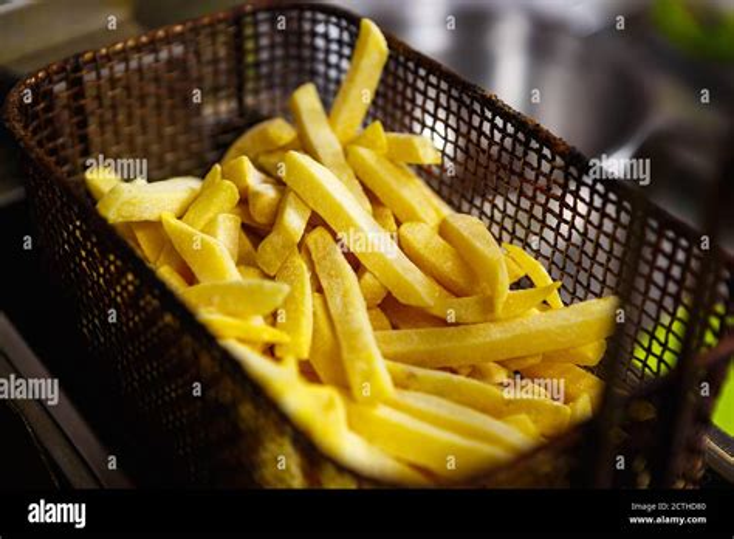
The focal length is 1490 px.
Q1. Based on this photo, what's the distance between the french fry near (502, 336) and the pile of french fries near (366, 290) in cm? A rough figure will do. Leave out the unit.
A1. 5

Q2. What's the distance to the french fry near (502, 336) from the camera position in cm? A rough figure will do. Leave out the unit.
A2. 48

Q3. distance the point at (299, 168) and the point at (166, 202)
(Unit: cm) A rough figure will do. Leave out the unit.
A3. 5

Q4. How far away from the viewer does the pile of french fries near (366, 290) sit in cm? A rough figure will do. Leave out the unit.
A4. 49

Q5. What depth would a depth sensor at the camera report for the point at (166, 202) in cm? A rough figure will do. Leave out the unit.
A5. 51

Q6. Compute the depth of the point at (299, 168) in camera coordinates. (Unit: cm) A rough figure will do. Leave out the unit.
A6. 50

